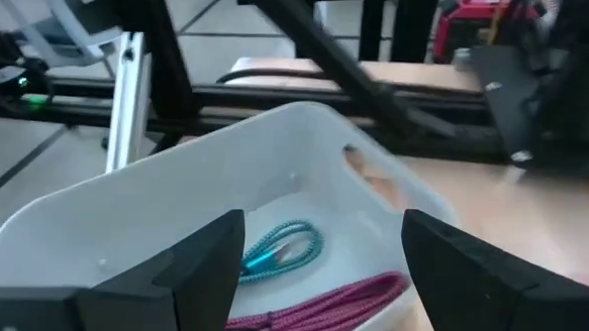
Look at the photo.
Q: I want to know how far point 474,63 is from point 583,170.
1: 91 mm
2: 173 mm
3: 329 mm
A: 2: 173 mm
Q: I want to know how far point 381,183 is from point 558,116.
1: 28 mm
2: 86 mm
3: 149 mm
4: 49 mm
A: 3: 149 mm
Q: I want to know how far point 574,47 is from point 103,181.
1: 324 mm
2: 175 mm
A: 1: 324 mm
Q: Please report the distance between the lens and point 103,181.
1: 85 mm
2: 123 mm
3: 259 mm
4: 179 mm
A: 4: 179 mm
